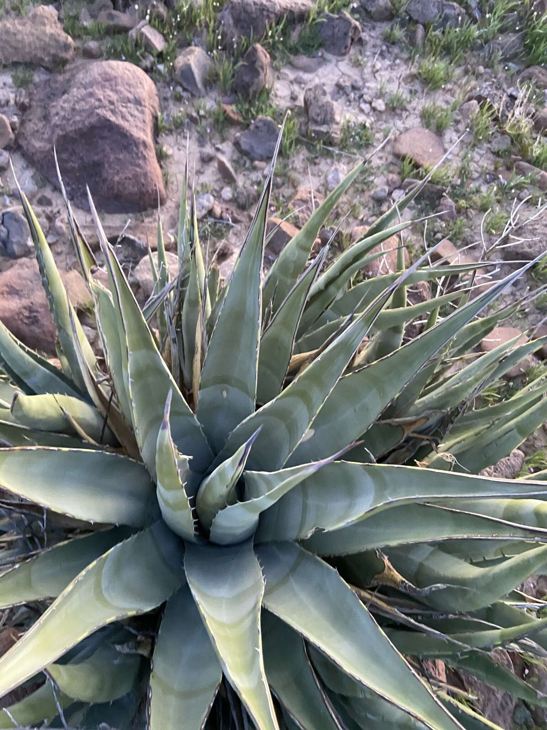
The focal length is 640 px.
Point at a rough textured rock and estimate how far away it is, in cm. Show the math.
Position in the image: (98, 135)
Edges: (61, 75), (143, 209)
Span in pixels = √((143 - 61)² + (209 - 75)²) = 157 px
True span ≈ 25.8 cm
Depth = focal length · true span / span in pixels = 640 · 25.8 / 157 = 105.2 cm
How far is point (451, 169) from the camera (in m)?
1.178
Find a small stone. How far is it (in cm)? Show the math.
Position in the image: (322, 114)
Edges: (312, 86), (330, 141)
Span in pixels = √((330 - 312)² + (141 - 86)²) = 58 px
True span ≈ 10.5 cm
Depth = focal length · true span / span in pixels = 640 · 10.5 / 58 = 115.9 cm
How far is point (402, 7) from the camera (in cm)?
129.1
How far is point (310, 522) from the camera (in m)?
0.547
